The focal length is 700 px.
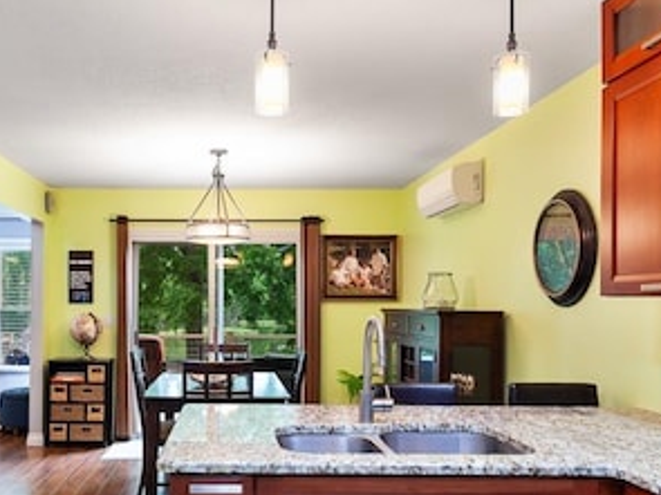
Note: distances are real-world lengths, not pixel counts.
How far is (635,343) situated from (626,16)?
1263 millimetres

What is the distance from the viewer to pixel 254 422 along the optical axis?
233cm

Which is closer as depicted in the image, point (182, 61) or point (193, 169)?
point (182, 61)

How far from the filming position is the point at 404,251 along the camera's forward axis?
6519 mm

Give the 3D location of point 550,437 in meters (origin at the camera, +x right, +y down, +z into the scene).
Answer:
(0.65, 0.58, 2.20)

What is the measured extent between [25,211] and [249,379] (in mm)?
2545

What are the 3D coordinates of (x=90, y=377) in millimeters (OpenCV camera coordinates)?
(-2103, 1137, 5792)

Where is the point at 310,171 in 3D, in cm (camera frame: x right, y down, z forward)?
(-19, -60, 566)

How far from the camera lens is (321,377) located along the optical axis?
633 centimetres

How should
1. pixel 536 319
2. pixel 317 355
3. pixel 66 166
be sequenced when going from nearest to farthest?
pixel 536 319 → pixel 66 166 → pixel 317 355

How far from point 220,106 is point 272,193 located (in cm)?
274

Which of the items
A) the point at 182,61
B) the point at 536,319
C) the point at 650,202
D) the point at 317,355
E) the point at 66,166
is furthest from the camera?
the point at 317,355

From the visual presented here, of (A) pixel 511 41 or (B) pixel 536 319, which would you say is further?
(B) pixel 536 319

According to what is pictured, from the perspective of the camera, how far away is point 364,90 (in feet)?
11.8

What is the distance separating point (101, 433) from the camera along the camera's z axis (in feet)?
18.9

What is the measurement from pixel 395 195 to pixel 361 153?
1.61m

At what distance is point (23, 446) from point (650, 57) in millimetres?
5508

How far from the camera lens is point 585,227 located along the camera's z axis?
3307mm

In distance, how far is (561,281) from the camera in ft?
11.6

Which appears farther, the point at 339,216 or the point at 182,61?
the point at 339,216

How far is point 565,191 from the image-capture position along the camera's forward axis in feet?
11.5

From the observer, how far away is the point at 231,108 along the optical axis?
3.78m

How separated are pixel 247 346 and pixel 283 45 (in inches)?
141
